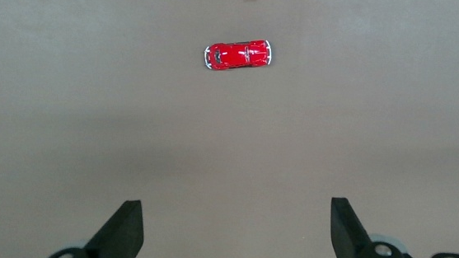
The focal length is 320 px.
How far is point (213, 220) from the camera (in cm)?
60.8
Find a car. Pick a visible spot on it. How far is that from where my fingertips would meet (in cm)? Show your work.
Where the fingertips would meet: pixel (238, 205), depth ≈ 16.4 cm
Car: pixel (250, 53), depth ≈ 55.6 cm
Ahead = object depth - fingertip depth = 55.6 - 16.4 = 39.2 cm
Right of the fingertips ≈ -0.5 cm
Down from the fingertips ≈ -11.5 cm
Distance = sqrt(ahead^2 + right^2 + down^2) = sqrt(39.2^2 + (-0.5)^2 + (-11.5)^2) = 40.9 cm
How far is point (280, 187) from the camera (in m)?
0.607
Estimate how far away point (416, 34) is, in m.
0.590
